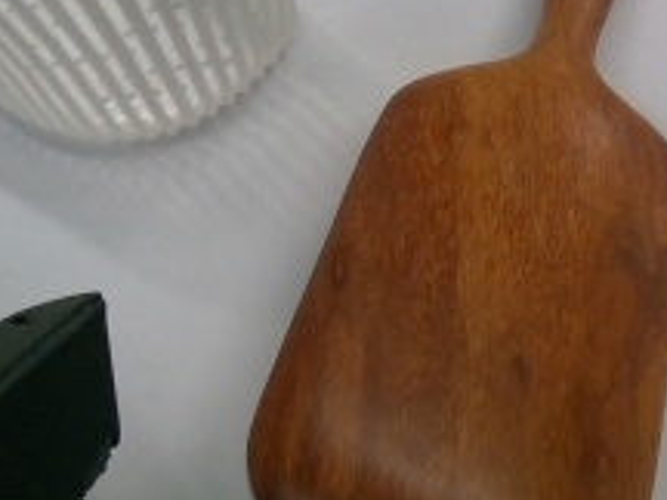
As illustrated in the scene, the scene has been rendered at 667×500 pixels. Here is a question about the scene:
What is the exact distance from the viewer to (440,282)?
14.3cm

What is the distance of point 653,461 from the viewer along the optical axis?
132 mm

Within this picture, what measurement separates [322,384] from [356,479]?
0.067 feet

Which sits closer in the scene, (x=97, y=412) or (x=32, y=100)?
(x=97, y=412)

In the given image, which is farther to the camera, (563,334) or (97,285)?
(97,285)

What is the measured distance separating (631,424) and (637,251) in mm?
40

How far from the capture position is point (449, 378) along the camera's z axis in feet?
0.437

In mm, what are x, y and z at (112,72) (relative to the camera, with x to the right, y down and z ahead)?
(-57, -46, 180)

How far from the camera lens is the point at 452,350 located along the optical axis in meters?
0.136

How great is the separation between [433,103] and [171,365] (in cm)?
10.3

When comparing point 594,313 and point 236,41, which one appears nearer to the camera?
point 594,313

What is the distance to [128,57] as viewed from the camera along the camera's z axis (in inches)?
6.89

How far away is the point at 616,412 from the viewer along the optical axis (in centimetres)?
13.2

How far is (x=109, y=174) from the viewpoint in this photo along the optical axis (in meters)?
0.218

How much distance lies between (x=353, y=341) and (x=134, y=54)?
94 millimetres

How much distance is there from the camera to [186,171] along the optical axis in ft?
0.706

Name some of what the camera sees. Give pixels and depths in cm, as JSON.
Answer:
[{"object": "ribbed wall", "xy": [112, 32], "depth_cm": 16.5}]

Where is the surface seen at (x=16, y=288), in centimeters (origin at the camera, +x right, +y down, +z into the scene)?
(-9.5, 1.2, 20.9)
